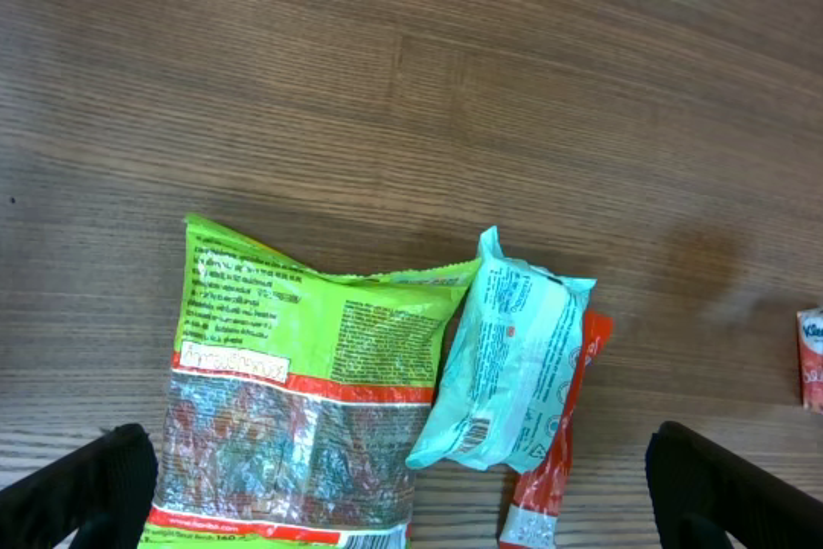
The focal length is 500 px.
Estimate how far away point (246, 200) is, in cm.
24.7
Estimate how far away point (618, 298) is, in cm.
30.8
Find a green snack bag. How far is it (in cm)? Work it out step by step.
Pixel: (305, 357)
Edges: (171, 382), (422, 422)
Size in pixels = √((422 - 171)² + (422 - 382)²) = 254 px
Physical size ≈ 12.1 cm
Depth = focal length × physical size / size in pixels = 500 × 12.1 / 254 = 23.8 cm
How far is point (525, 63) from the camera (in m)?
0.284
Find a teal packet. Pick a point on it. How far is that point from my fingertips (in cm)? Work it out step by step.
Where the fingertips would meet: at (399, 451), depth ≈ 9.5 cm
Teal packet: at (491, 424), depth ≈ 24.8 cm
Forward = object depth - fingertip depth = 24.8 - 9.5 = 15.3 cm
Right of the fingertips ≈ 4.4 cm
Down from the fingertips ≈ 4.1 cm
Total distance = √(forward² + right² + down²) = √(15.3² + 4.4² + 4.1²) = 16.4 cm
